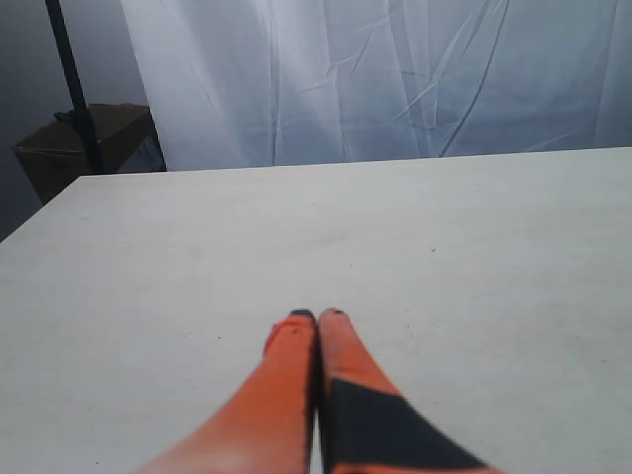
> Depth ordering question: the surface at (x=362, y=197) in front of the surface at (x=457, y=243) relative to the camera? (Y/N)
N.
